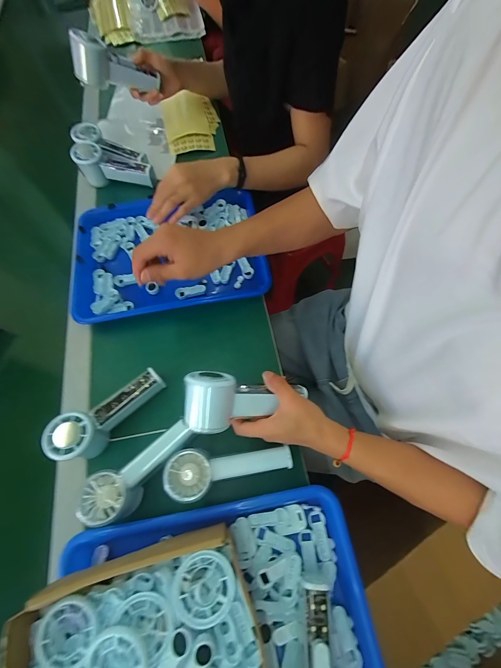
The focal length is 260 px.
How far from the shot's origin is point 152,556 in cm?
23.6

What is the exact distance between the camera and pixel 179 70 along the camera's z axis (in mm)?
569

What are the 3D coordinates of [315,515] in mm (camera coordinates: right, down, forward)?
(83, 234, 316)

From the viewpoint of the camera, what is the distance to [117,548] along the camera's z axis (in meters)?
0.300

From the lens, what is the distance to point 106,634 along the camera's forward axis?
0.212 metres

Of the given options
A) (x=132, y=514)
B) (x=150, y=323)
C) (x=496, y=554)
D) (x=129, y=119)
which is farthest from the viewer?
(x=129, y=119)

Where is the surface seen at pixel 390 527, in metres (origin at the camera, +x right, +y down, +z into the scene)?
(0.257, 0.359, 0.456)

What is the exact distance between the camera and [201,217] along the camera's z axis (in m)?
0.514

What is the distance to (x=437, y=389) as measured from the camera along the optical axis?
0.227 m

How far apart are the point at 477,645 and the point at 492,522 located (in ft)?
2.091

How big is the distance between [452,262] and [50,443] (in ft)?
1.478

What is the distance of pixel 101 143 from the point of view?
54.0cm

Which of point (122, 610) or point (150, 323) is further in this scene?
point (150, 323)

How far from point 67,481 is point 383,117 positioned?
0.619m

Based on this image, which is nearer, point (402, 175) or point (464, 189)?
point (464, 189)

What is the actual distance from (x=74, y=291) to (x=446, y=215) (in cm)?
49.3

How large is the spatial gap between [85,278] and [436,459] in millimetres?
560

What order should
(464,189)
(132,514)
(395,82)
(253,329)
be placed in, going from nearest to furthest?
(464,189) → (395,82) → (132,514) → (253,329)

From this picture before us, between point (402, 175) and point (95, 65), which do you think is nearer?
point (402, 175)

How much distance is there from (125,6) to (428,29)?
45.71 inches

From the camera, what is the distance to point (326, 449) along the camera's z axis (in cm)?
30.2

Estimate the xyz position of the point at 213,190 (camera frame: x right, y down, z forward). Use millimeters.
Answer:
(-66, -250, 466)

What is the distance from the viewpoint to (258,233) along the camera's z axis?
13.46 inches
